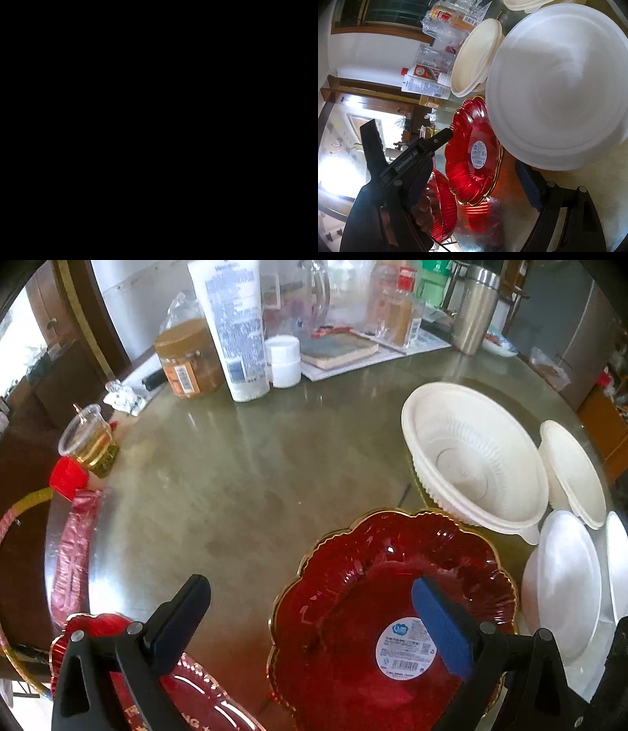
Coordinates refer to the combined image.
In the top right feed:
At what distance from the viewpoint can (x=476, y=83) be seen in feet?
0.485

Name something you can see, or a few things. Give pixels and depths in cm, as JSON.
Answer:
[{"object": "white foam plate", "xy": [562, 85], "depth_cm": 9.2}]

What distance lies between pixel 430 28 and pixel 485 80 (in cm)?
35.9

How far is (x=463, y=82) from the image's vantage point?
23.1 centimetres

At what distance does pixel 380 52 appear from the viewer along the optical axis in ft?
3.651

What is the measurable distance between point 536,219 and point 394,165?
18.6 centimetres

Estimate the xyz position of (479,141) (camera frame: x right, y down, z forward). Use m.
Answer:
(0.010, 0.024, 0.191)

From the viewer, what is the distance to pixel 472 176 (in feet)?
0.629

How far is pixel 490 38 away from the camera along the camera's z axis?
0.614 feet

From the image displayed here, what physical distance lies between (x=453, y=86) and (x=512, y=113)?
0.149 metres

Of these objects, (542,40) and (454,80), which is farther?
(454,80)

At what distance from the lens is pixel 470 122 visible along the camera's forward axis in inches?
8.05

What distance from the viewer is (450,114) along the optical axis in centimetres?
41.1

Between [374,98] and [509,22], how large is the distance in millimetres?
1666

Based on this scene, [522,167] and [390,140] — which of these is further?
[390,140]

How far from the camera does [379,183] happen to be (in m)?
0.105

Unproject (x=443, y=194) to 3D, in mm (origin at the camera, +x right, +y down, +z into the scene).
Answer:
(-55, 127, 202)

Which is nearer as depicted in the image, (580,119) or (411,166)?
(580,119)
